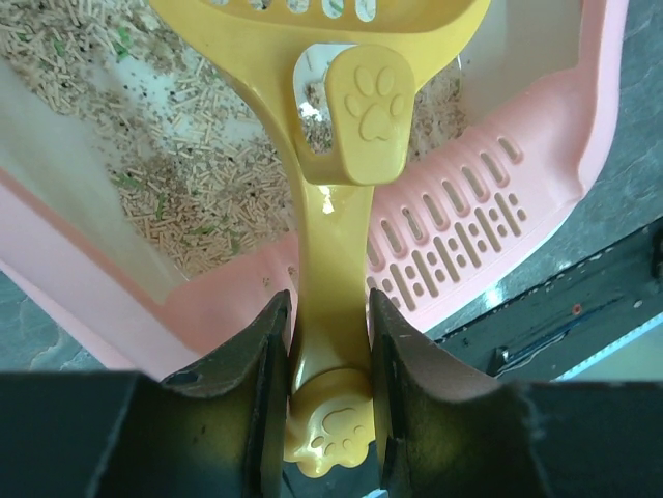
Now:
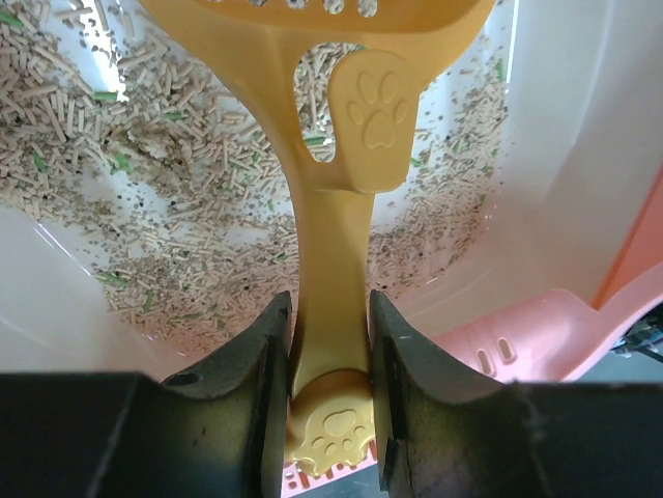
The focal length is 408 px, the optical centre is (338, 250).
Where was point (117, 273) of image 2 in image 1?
[129, 174]
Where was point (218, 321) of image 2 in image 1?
[231, 239]
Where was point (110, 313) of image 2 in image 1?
[126, 222]
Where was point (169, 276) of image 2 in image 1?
[177, 178]
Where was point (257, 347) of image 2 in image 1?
on the gripper
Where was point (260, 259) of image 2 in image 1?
[260, 157]
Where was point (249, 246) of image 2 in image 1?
[247, 142]
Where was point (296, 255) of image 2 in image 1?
hidden
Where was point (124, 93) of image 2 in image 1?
out of view
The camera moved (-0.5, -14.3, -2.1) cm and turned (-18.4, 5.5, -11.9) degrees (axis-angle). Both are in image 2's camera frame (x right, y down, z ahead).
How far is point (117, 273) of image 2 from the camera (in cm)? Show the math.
Match in image 1: (129, 174)
Lens distortion: small
Corrected for the turn = (129, 174) rotated by (18.4, -5.5, 11.9) degrees = (81, -43)
Shift in y = -43 - 273 = -316 px
Pixels from centre = -43 - 250 = -293 px
Depth = (focal length * move down - pixels from centre * move ahead) / shift = (408 * (-14.3) - (-293) * (-2.1)) / (-316) = (-5834.4 - 615.3) / (-316) = -6449.7 / (-316) = 20.4 cm
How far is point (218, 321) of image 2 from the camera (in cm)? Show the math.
Match in image 1: (231, 239)
Lens distortion: small
Corrected for the turn = (231, 239) rotated by (18.4, -5.5, 11.9) degrees = (198, 71)
Shift in y = 71 - 321 = -250 px
Pixels from centre = 71 - 250 = -179 px
Depth = (focal length * move down - pixels from centre * move ahead) / shift = (408 * (-14.3) - (-179) * (-2.1)) / (-250) = (-5834.4 - 375.9) / (-250) = -6210.3 / (-250) = 24.8 cm
